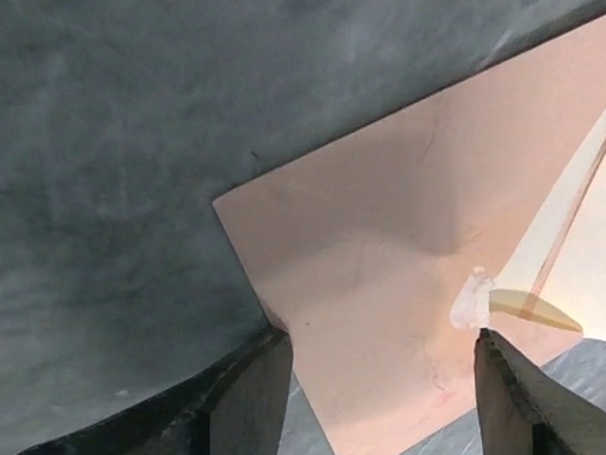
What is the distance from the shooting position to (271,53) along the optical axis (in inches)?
4.08

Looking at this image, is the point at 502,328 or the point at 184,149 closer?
the point at 184,149

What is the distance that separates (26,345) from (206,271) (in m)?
0.034

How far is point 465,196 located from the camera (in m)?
0.151

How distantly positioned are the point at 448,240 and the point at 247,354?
0.065 metres

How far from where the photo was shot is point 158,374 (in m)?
0.140

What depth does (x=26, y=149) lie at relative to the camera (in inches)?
3.76

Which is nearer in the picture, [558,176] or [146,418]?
[146,418]

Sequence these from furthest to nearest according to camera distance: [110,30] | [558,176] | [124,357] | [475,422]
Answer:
1. [475,422]
2. [558,176]
3. [124,357]
4. [110,30]

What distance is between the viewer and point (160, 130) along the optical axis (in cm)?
10.3

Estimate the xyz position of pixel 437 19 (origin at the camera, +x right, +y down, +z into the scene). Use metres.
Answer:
(0.025, -0.039, 0.114)

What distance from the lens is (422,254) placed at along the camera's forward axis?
158 mm

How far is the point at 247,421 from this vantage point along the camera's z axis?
112 mm

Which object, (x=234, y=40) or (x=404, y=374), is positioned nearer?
(x=234, y=40)

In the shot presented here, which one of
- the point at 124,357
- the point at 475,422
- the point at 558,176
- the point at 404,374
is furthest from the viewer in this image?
the point at 475,422

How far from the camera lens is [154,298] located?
0.411 feet

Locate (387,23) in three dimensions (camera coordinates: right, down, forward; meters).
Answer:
(0.015, -0.036, 0.110)

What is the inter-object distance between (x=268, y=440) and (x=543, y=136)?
0.098 metres

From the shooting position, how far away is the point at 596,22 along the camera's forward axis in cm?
13.3

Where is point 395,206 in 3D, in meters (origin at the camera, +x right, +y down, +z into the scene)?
(0.022, -0.005, 0.141)

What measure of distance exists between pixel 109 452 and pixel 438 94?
89 mm
